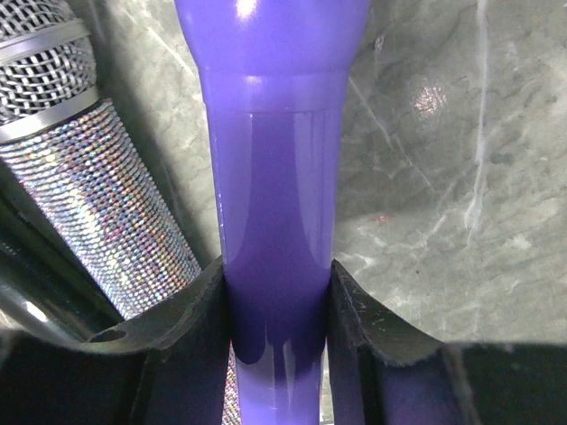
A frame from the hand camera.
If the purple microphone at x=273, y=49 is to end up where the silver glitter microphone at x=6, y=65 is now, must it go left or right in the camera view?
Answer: Left.
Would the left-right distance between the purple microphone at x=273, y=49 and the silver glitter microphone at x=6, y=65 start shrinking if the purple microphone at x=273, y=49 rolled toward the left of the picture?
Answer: Yes.
